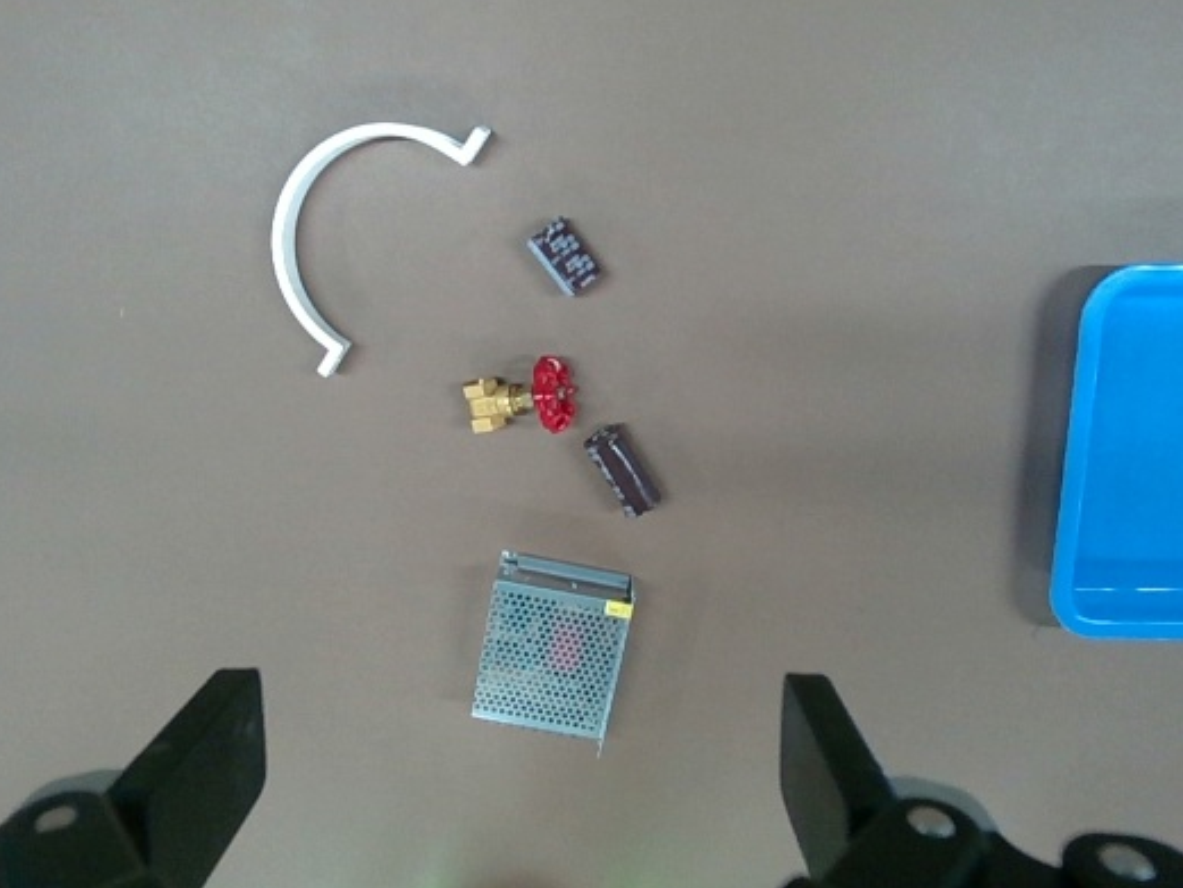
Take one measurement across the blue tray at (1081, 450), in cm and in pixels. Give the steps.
Actual size ≈ 26.2 cm
Edge pixels: (1172, 266), (1172, 637)
Size in the image = 637 − 266 = 371 px
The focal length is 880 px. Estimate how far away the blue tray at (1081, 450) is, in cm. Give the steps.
Distance = focal length × actual size / size in the image = 880 × 26.2 / 371 = 62.1 cm
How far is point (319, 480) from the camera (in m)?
0.64
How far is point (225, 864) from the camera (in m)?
0.71
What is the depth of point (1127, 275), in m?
0.57
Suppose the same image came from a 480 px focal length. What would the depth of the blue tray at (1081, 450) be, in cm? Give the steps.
Distance = focal length × actual size / size in the image = 480 × 26.2 / 371 = 33.9 cm
